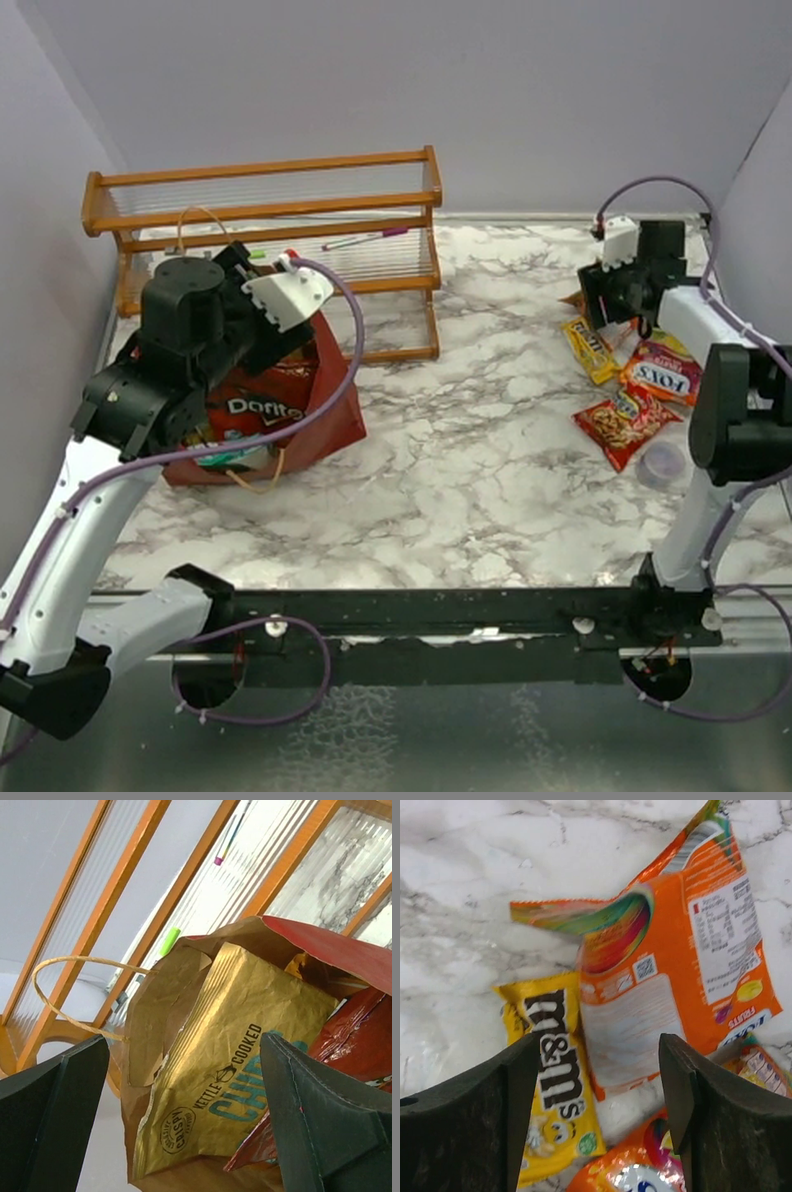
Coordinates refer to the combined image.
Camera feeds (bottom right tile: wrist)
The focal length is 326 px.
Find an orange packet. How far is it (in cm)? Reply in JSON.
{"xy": [678, 964], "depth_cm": 16.8}
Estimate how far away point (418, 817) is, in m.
0.19
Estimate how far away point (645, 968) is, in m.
0.16
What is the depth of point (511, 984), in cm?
18.9
